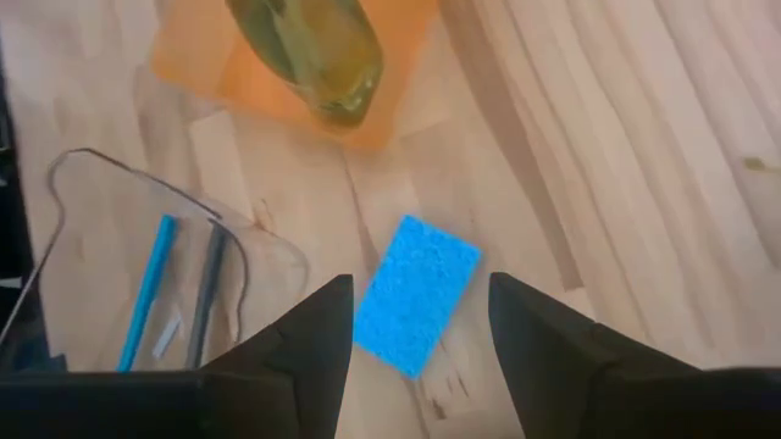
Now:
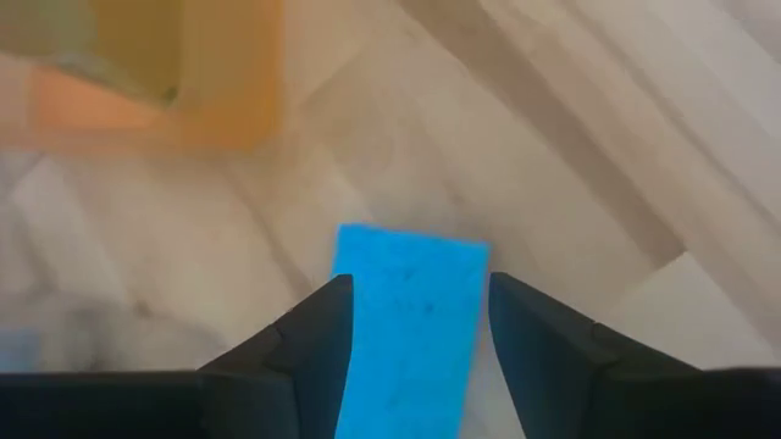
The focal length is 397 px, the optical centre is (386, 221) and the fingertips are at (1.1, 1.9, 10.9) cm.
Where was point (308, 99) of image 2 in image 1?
[406, 138]
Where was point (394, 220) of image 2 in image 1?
[434, 220]
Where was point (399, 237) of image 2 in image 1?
[435, 231]
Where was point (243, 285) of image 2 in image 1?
[331, 232]
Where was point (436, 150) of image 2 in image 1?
[469, 187]
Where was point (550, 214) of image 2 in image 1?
[520, 243]
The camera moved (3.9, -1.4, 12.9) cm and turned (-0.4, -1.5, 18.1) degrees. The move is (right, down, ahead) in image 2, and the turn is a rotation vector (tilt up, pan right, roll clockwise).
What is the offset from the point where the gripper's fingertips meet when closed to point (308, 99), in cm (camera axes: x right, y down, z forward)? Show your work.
In image 1: (406, 138)
Lens distortion: small
Without the rotation = (406, 138) rotated by (0.4, 1.5, -18.1) degrees = (389, 131)
Disparity in x = 389 - 308 = 81 px
Pixels from centre = 389 - 386 = 3 px
Depth = (focal length * move right - pixels from centre * move ahead) / disparity = (397 * 3.9 - 3 * 12.9) / 81 = (1548.3 - 38.7) / 81 = 1509.6 / 81 = 18.6 cm
Right of the camera = (x - centre x) * depth / focal length = (308 - 386) * 18.6 / 397 = -3.7 cm
Down from the camera = (y - centre y) * depth / focal length = (99 - 221) * 18.6 / 397 = -5.7 cm
From the fingertips = (right, down, depth) - fingertips = (-3.7, -5.7, 18.6) - (1.1, 1.9, 10.9) = (-4.8, -7.6, 7.7) cm
Between the fingers? no
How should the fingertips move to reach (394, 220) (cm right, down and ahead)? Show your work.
In image 1: (434, 220)
Lens distortion: small
Without the rotation = (434, 220) rotated by (0.4, 1.5, -18.1) degrees = (441, 201)
Disparity in x = 441 - 394 = 47 px
Pixels from centre = 441 - 386 = 55 px
Depth = (focal length * move right - pixels from centre * move ahead) / disparity = (397 * 3.9 - 55 * 12.9) / 47 = (1548.3 - 709.5) / 47 = 838.8 / 47 = 17.8 cm
Right of the camera = (x - centre x) * depth / focal length = (394 - 386) * 17.8 / 397 = 0.4 cm
Down from the camera = (y - centre y) * depth / focal length = (220 - 221) * 17.8 / 397 = 0.0 cm
From the fingertips = (right, down, depth) - fingertips = (0.4, 0.0, 17.8) - (1.1, 1.9, 10.9) = (-0.7, -1.9, 6.9) cm
Between the fingers? no
